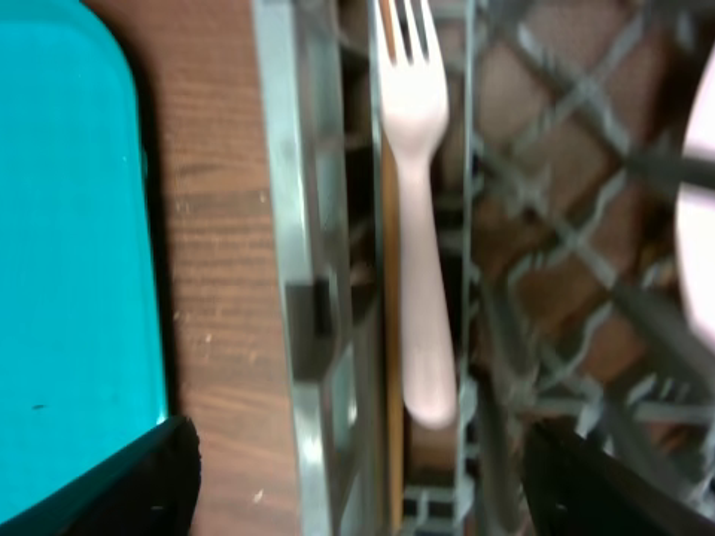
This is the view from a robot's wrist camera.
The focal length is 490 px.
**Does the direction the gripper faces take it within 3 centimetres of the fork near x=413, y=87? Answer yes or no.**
no

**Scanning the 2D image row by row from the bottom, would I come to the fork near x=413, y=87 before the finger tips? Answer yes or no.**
no

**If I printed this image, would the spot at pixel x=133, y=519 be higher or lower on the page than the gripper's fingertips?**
lower

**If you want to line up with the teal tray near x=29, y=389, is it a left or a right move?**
left

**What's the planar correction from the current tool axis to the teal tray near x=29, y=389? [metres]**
left: 0.198 metres; down: 0.113 metres

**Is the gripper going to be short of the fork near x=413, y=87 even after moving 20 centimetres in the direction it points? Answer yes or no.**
no

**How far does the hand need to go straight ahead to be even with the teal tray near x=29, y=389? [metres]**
~0.155 metres

